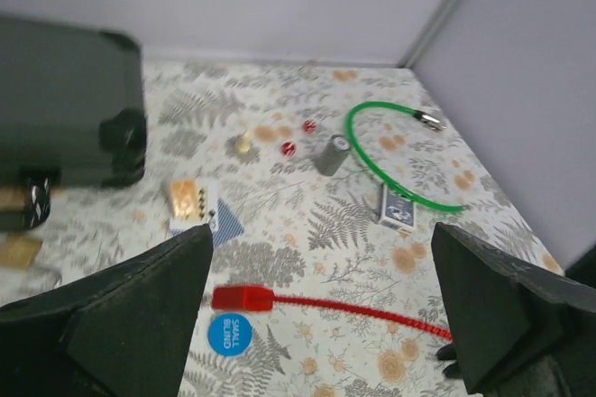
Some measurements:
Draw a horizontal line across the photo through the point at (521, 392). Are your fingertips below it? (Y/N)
N
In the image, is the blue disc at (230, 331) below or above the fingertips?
below
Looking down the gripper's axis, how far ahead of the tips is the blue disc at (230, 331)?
about 3.0 inches
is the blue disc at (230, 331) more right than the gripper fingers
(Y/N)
N
